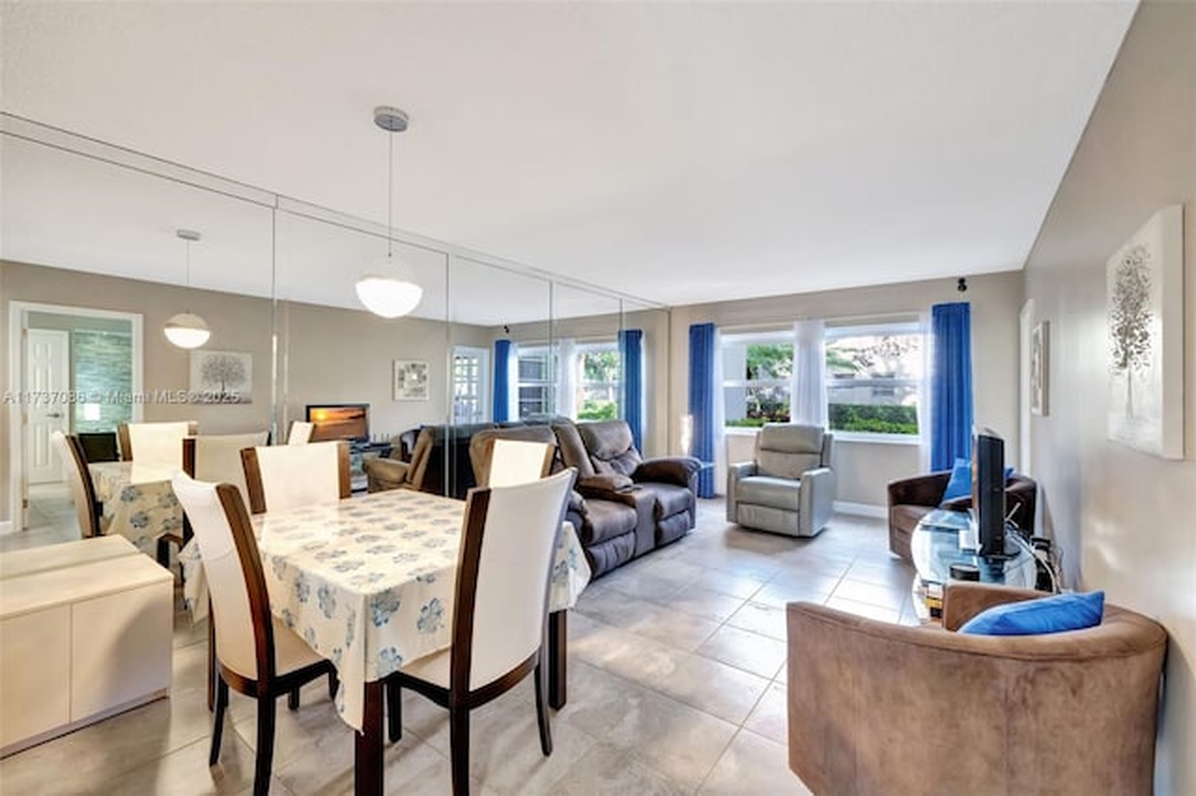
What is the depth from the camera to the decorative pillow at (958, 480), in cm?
368.4
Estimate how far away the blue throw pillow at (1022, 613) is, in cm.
120.8
